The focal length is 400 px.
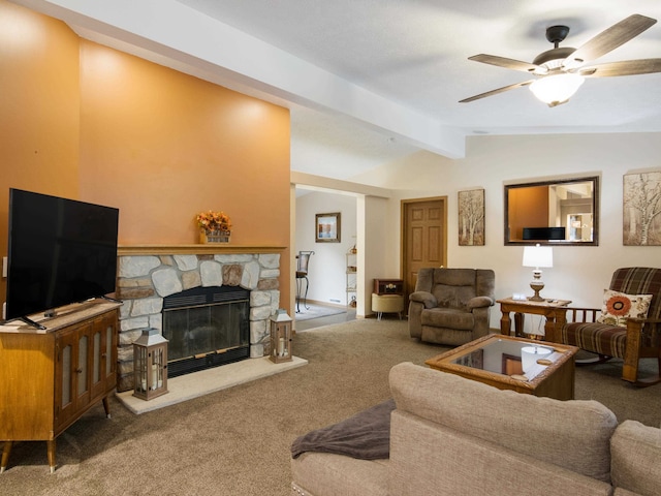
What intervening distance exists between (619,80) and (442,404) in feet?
11.4

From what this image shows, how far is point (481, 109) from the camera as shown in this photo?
4312mm

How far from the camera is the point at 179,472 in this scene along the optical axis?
7.11 feet

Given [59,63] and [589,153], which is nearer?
[59,63]

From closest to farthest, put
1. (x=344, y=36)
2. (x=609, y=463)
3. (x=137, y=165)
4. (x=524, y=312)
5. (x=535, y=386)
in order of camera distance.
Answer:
(x=609, y=463), (x=535, y=386), (x=344, y=36), (x=137, y=165), (x=524, y=312)

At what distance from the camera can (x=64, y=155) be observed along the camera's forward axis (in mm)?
2965

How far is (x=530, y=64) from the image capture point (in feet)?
8.24

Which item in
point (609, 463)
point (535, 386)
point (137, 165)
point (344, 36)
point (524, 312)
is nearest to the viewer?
point (609, 463)

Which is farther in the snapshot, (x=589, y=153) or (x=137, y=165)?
(x=589, y=153)

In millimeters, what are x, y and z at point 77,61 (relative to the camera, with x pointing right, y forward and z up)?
(-1993, 3121, 1471)

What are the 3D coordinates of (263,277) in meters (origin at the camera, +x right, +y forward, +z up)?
(-0.72, 4.27, -0.32)

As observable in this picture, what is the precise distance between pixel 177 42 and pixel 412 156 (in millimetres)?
4873

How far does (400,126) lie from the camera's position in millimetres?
4395

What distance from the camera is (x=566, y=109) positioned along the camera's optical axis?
162 inches

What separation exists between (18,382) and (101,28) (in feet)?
6.86

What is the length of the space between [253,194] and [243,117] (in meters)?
0.82

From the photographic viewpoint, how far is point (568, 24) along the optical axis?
2.56m

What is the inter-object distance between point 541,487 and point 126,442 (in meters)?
2.45

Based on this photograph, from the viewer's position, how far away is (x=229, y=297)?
4020 mm

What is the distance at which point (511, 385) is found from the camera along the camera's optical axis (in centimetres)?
236

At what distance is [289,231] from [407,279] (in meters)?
2.81

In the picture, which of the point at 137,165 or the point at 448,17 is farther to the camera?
the point at 137,165

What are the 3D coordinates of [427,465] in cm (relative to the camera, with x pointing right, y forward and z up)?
(29, 117, -64)
